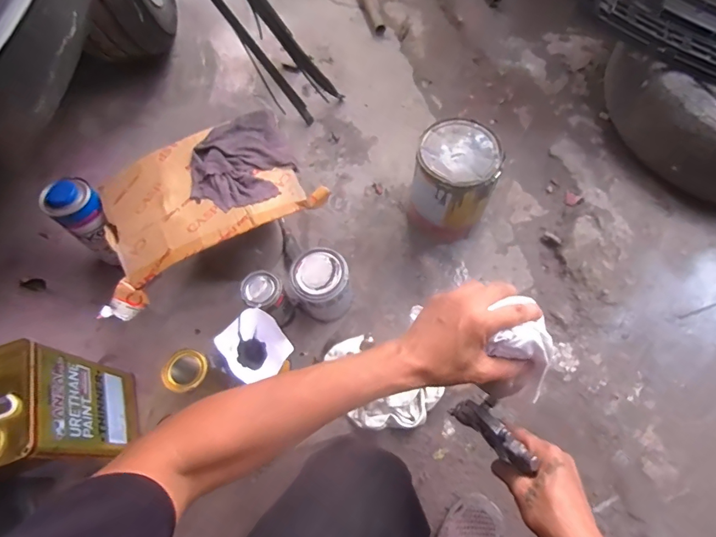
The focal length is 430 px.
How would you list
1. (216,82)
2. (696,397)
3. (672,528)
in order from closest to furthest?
(672,528)
(696,397)
(216,82)

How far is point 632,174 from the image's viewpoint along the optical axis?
979mm

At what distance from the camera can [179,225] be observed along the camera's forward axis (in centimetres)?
73.7

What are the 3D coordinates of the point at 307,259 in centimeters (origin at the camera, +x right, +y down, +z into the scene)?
(-8.8, -1.5, 77.8)

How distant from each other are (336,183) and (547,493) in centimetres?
76.0

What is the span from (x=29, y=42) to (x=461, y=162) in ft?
2.142

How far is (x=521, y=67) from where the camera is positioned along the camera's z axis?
1.110 m

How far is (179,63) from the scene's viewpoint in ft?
3.860

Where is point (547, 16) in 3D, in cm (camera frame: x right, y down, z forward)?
(54.0, -71.6, 118.7)

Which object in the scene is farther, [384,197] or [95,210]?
[384,197]

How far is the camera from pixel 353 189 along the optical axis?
0.994 metres

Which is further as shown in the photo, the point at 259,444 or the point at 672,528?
the point at 672,528

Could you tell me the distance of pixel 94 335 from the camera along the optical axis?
890 mm

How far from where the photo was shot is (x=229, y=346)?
68.0 cm

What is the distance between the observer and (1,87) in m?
0.547

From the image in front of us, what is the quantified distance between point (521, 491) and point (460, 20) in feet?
3.878

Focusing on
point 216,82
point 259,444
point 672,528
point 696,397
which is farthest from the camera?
point 216,82

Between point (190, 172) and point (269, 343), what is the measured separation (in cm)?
33.1

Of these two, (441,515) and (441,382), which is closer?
(441,382)

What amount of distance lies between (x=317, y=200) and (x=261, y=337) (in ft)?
0.850

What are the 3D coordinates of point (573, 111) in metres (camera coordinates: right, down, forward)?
(0.545, -0.397, 1.051)

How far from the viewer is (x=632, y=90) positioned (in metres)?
0.941

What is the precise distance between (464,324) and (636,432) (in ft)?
1.934
